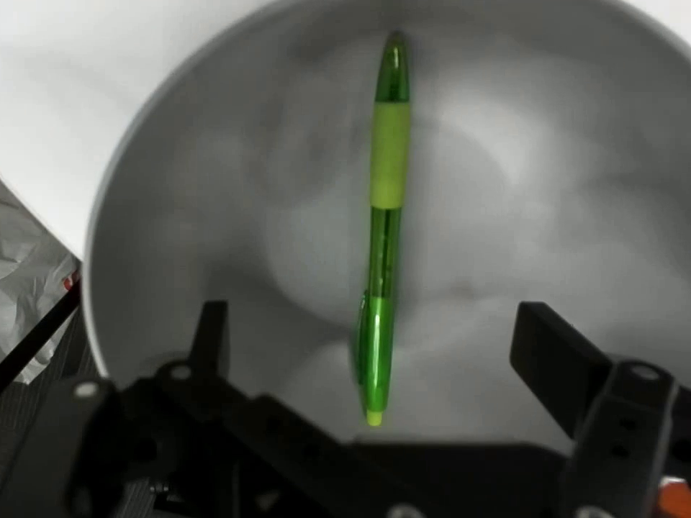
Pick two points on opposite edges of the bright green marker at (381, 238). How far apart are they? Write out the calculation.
True size ≈ 13.5 cm
Edge pixels: (367, 423), (398, 35)
Apparent size = √((398 − 367)² + (423 − 35)²) = 389 px
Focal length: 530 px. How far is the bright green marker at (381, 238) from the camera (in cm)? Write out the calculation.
Depth = focal length × true size / apparent size = 530 × 13.5 / 389 = 18.4 cm
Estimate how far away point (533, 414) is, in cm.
18.9
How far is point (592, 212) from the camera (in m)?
0.173
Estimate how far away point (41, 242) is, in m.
0.856
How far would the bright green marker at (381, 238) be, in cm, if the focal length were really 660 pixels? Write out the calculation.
Depth = focal length × true size / apparent size = 660 × 13.5 / 389 = 22.9 cm
